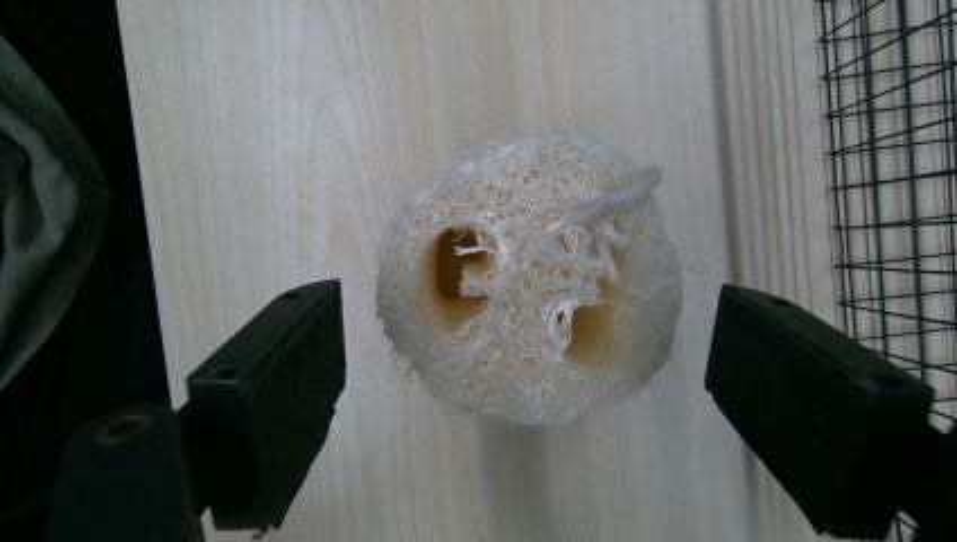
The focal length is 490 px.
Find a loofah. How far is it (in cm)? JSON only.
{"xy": [529, 292], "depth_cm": 9.9}
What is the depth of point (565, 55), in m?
0.173
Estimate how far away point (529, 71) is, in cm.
17.3
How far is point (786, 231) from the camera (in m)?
0.175
